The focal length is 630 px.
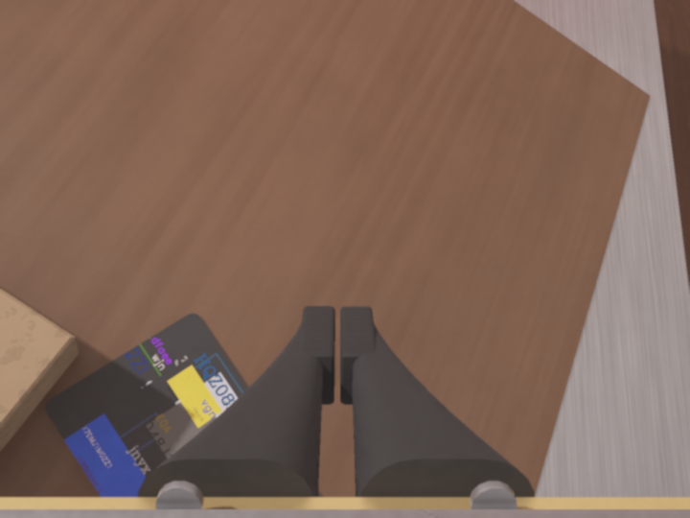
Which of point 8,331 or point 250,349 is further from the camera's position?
point 250,349

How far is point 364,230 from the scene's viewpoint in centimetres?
24.5

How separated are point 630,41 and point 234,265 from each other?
249mm

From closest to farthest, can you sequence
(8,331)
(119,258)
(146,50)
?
1. (8,331)
2. (119,258)
3. (146,50)

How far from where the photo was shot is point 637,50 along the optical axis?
1.098ft

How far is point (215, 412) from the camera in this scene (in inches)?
8.09

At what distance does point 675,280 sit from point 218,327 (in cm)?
21.2

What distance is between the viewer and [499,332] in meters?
0.252

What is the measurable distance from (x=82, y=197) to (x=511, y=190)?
0.566ft

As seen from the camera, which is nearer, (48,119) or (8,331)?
(8,331)

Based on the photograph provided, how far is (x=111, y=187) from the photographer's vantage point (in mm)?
217

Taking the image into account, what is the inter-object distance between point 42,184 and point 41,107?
0.028 m

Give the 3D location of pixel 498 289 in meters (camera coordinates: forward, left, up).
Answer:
(0.258, -0.063, -0.012)

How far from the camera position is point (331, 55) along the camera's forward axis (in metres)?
0.265

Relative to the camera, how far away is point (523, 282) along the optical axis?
10.37 inches

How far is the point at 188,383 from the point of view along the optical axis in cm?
20.5

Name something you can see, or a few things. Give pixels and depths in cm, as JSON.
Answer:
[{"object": "card", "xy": [146, 405], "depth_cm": 19.9}]

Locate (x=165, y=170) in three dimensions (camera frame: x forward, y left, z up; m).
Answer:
(0.225, 0.064, 0.032)
